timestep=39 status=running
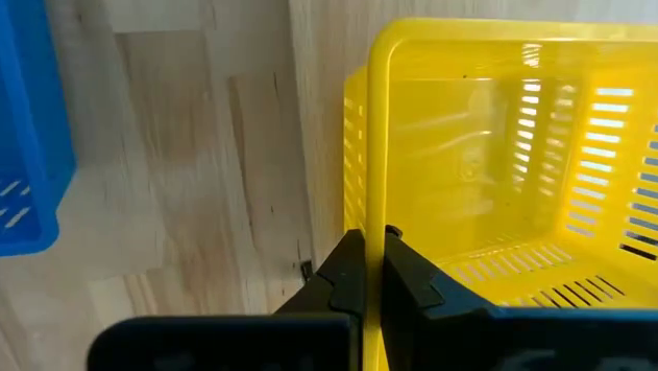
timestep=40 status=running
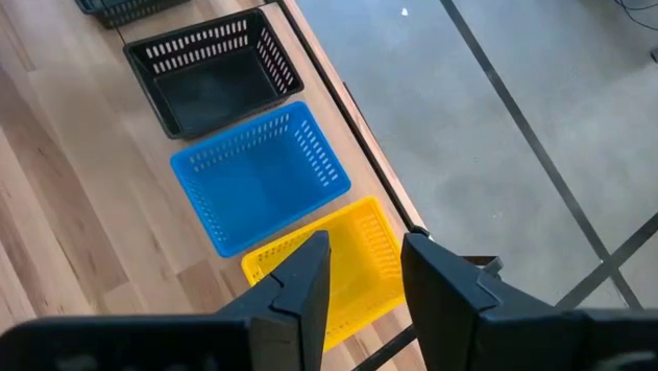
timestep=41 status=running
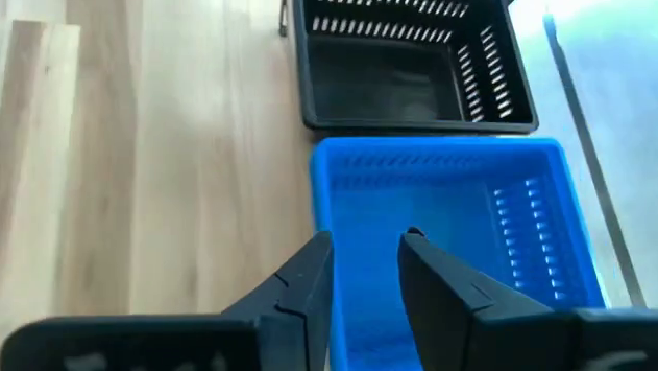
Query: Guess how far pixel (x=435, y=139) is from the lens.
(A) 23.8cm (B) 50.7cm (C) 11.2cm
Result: A
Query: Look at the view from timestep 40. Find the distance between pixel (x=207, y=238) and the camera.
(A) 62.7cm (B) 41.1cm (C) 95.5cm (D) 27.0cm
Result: B
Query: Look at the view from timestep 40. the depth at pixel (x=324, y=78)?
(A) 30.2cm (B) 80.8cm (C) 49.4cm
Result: C
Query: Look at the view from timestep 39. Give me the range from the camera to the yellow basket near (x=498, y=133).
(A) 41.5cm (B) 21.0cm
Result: B
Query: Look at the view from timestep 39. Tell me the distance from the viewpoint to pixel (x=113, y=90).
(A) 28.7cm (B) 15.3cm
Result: B
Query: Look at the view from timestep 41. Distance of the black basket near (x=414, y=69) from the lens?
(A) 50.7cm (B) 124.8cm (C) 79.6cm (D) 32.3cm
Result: D
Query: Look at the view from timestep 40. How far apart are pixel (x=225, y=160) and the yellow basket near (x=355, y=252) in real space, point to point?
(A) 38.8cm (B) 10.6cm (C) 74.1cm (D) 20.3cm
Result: D
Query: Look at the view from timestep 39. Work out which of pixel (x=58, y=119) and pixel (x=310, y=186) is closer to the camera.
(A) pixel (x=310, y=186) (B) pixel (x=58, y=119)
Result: B
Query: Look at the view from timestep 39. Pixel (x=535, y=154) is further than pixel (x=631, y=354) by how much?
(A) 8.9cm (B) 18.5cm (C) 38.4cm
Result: B
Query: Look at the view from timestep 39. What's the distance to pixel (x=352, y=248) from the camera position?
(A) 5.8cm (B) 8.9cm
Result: B
